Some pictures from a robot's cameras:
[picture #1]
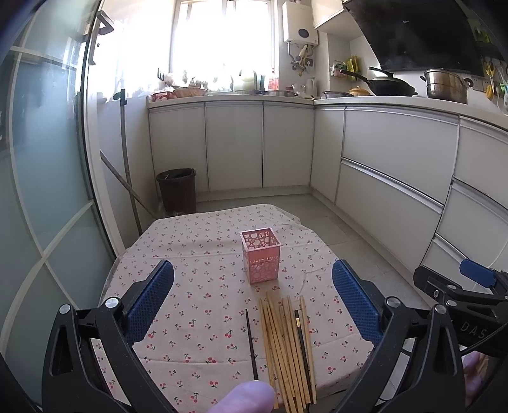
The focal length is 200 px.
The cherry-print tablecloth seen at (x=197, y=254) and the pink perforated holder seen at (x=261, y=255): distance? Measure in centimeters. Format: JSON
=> {"estimate_cm": 21.4}
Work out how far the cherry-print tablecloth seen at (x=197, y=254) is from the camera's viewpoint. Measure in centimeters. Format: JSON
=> {"estimate_cm": 51.7}
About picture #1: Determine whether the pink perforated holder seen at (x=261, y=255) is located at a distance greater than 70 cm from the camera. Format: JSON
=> {"estimate": false}
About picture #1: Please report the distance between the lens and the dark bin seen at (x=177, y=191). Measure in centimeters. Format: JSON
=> {"estimate_cm": 109.5}
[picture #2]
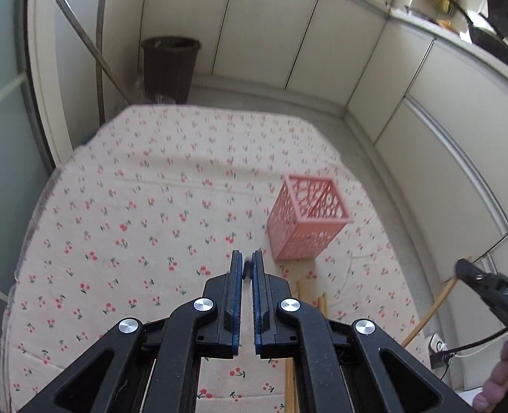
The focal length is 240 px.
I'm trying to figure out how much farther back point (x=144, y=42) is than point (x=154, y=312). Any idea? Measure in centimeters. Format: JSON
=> {"estimate_cm": 50.6}
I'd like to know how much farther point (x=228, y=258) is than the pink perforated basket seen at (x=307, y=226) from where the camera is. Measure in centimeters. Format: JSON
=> {"estimate_cm": 4.6}
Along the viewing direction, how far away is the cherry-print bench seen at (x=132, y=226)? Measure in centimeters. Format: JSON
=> {"estimate_cm": 30.5}
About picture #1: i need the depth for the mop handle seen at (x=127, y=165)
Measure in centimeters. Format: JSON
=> {"estimate_cm": 67.6}
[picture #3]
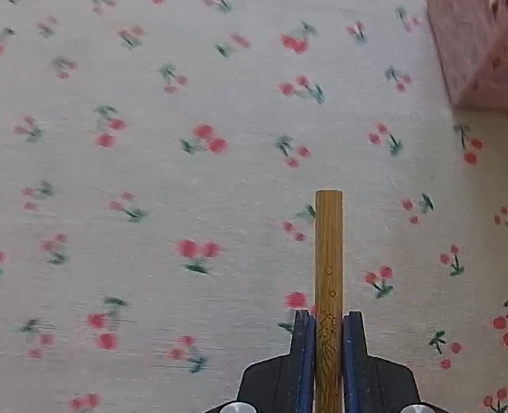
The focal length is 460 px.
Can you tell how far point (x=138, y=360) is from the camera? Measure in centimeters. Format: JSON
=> {"estimate_cm": 15.5}
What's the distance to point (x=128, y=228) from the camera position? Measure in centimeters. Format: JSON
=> {"estimate_cm": 17.0}
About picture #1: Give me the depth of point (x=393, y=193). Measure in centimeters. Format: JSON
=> {"estimate_cm": 72.4}
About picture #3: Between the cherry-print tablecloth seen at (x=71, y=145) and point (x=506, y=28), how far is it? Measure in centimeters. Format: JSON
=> {"estimate_cm": 17.4}
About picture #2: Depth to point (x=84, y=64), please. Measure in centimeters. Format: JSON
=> {"estimate_cm": 48.0}
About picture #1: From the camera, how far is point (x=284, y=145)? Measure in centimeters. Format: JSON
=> {"estimate_cm": 139.5}
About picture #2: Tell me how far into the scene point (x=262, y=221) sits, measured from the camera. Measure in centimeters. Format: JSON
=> {"estimate_cm": 37.3}
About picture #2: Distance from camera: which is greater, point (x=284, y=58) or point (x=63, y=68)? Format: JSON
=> {"estimate": "point (x=284, y=58)"}
